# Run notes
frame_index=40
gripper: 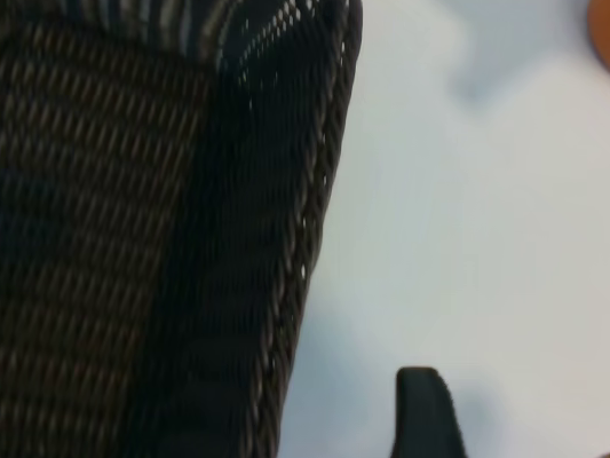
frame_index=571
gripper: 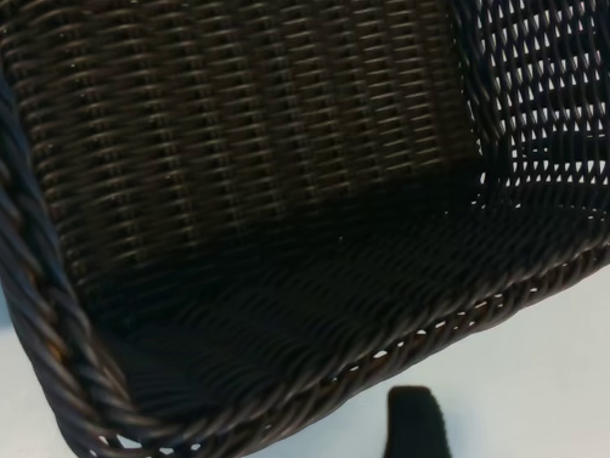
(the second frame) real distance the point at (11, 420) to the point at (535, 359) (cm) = 28
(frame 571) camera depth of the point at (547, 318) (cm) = 38
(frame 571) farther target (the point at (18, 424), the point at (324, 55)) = point at (324, 55)
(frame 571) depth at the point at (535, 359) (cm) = 37
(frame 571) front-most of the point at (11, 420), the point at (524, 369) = point at (11, 420)
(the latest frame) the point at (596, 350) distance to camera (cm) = 40
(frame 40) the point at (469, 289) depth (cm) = 35
